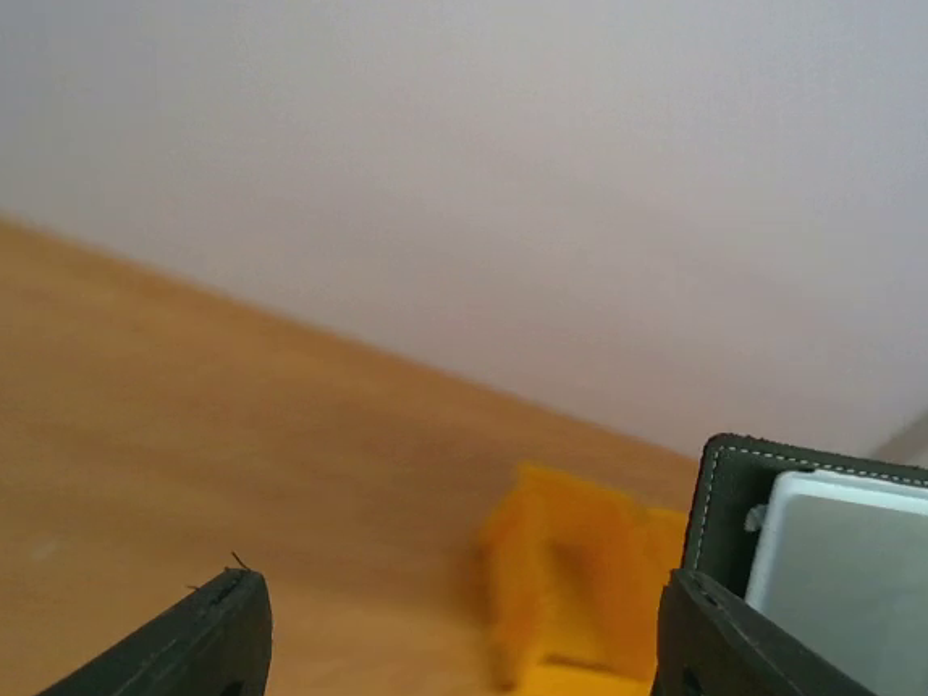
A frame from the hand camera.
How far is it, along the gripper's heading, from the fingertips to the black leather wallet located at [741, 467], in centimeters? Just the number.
7.2
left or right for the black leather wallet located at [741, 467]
right
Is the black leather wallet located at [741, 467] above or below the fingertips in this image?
above
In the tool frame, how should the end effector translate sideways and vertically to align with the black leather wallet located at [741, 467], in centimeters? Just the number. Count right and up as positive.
[7.3, -2.2]
